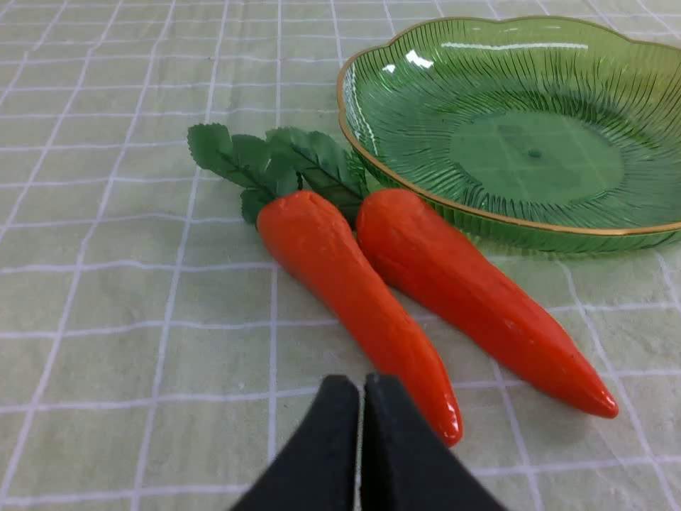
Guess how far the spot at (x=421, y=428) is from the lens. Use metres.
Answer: Around 0.093 metres
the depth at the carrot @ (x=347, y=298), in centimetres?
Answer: Around 27.1 centimetres
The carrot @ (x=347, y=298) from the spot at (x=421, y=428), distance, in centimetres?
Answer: Around 17.9 centimetres
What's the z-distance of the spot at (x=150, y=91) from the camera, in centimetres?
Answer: Around 45.8 centimetres
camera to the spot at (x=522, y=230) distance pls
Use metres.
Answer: Around 0.293 metres
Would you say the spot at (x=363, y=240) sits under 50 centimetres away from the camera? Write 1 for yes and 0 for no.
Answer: 1
